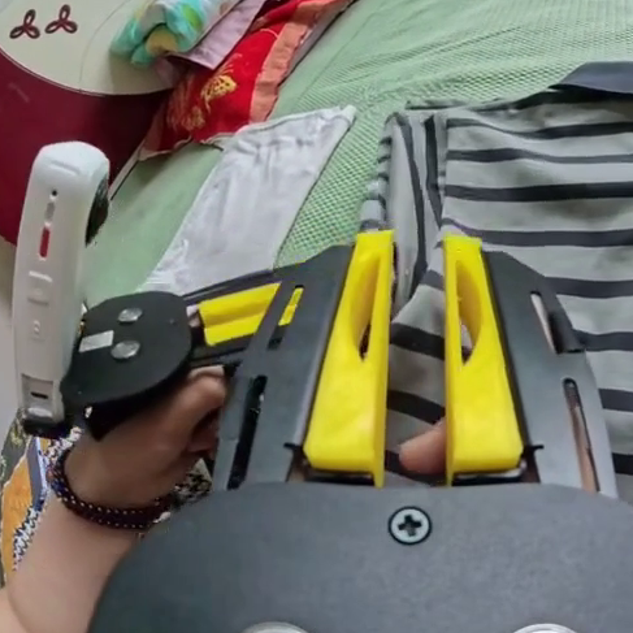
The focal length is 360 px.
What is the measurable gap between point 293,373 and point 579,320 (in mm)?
189

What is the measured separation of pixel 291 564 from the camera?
0.164ft

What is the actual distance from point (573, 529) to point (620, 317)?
7.45 inches

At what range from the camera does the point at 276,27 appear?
600 mm

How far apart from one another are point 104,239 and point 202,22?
0.52m

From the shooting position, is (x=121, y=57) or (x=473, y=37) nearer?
(x=473, y=37)

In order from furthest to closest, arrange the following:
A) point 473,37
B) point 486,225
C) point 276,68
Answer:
point 276,68, point 473,37, point 486,225

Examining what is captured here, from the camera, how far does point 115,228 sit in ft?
2.59

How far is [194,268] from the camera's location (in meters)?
0.49

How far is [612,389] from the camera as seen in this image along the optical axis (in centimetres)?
15.6

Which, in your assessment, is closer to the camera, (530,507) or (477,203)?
(530,507)

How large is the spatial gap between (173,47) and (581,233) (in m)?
0.77

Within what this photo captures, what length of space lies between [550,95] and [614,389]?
9.23 inches

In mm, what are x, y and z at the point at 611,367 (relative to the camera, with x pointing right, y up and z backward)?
(163, -37, -161)

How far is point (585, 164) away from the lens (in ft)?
0.63

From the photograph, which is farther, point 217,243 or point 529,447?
point 217,243

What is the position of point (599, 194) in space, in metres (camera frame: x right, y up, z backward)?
(0.188, 0.078, -0.182)

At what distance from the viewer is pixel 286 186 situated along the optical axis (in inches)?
16.69

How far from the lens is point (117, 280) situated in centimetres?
64.6

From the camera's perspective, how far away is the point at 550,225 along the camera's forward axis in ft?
0.67

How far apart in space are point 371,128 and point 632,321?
34.3 cm

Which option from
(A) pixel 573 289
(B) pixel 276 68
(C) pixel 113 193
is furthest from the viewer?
(C) pixel 113 193

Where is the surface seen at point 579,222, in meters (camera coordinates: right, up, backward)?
(0.173, 0.059, -0.193)
